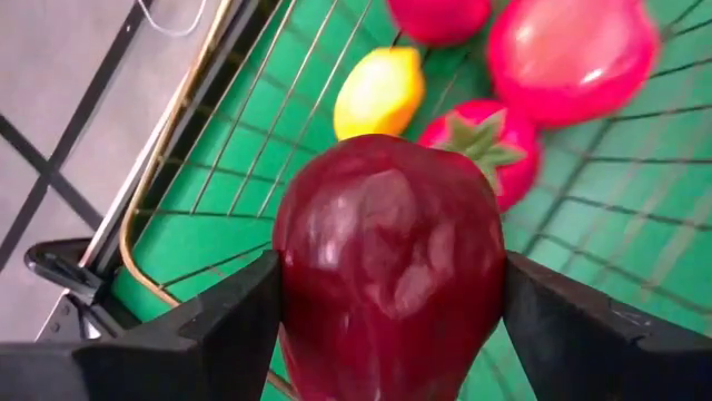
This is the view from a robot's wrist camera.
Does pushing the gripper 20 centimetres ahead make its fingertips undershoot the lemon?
no
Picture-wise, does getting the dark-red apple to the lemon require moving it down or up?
up
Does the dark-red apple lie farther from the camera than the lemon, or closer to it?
closer
